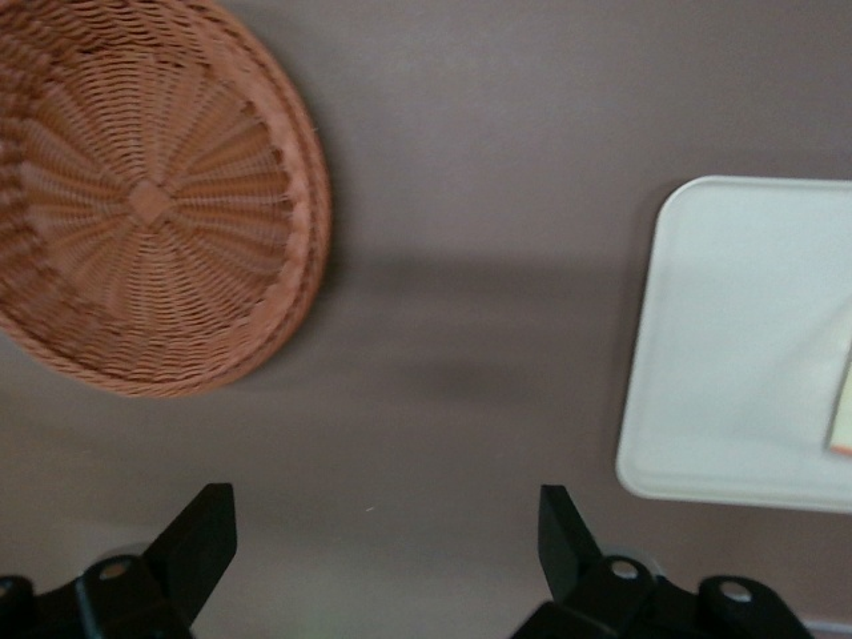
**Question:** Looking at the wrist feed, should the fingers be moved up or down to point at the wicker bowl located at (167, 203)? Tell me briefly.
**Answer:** Nudge it up.

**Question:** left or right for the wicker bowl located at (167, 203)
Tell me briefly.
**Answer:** That's left.

